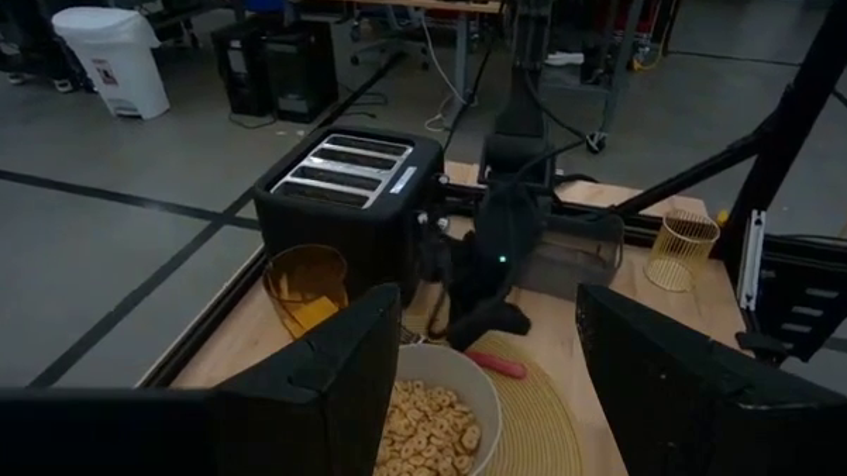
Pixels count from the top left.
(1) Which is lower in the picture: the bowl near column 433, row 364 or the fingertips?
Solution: the bowl near column 433, row 364
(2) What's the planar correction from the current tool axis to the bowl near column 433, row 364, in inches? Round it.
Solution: 1 inch to the left and 11 inches down
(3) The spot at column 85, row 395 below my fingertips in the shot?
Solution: yes
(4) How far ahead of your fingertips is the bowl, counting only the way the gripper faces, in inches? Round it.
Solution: 14 inches
